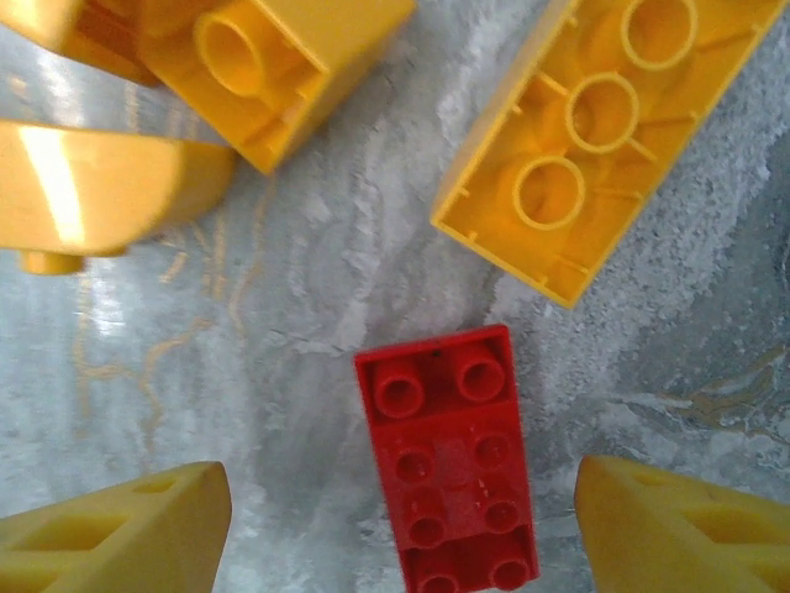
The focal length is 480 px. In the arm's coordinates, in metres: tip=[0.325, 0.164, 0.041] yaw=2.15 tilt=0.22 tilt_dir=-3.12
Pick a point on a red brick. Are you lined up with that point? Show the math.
Red brick: at (451, 458)
Spot straight below the gripper: (399, 467)
Error right in the picture ≈ 0.011 m
Error up in the picture ≈ -0.001 m
Picture right, in the arm's axes = (cos(yaw), sin(yaw)) = (cos(2.15), sin(2.15)) = (-0.547, 0.837)
Picture up, in the arm's axes = (-sin(yaw), cos(yaw)) = (-0.837, -0.547)
Move = error right · picture right + error up · picture up = 0.011 · (-0.547, 0.837) + (-0.001) · (-0.837, -0.547) = (-0.005, 0.010) m
Goal = tip + move = (0.325, 0.164) + (-0.005, 0.010) = (0.320, 0.174) m
Length of the move = √((-0.005)² + 0.010²) = 0.011 m
Lined up (within 0.02 m)? 0.011 < 0.02, so yes
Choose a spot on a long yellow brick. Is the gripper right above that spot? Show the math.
Long yellow brick: at (605, 137)
Spot straight below the gripper: (399, 467)
Error right in the picture ≈ 0.039 m
Error up in the picture ≈ 0.063 m
Picture right, in the arm's axes = (cos(yaw), sin(yaw)) = (cos(2.15), sin(2.15)) = (-0.547, 0.837)
Picture up, in the arm's axes = (-sin(yaw), cos(yaw)) = (-0.837, -0.547)
Move = error right · picture right + error up · picture up = 0.039 · (-0.547, 0.837) + 0.063 · (-0.837, -0.547) = (-0.074, -0.002) m
Goal = tip + move = (0.325, 0.164) + (-0.074, -0.002) = (0.251, 0.162) m
Length of the move = √((-0.074)² + (-0.002)²) = 0.074 m
Lined up (within 0.02 m)? 0.074 ≥ 0.02, so no
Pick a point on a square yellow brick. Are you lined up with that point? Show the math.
Square yellow brick: at (285, 63)
Spot straight below the gripper: (399, 467)
Error right in the picture ≈ -0.017 m
Error up in the picture ≈ 0.076 m
Picture right, in the arm's axes = (cos(yaw), sin(yaw)) = (cos(2.15), sin(2.15)) = (-0.547, 0.837)
Picture up, in the arm's axes = (-sin(yaw), cos(yaw)) = (-0.837, -0.547)
Move = error right · picture right + error up · picture up = -0.017 · (-0.547, 0.837) + 0.076 · (-0.837, -0.547) = (-0.054, -0.056) m
Goal = tip + move = (0.325, 0.164) + (-0.054, -0.056) = (0.271, 0.108) m
Length of the move = √((-0.054)² + (-0.056)²) = 0.078 m
Lined up (within 0.02 m)? 0.078 ≥ 0.02, so no
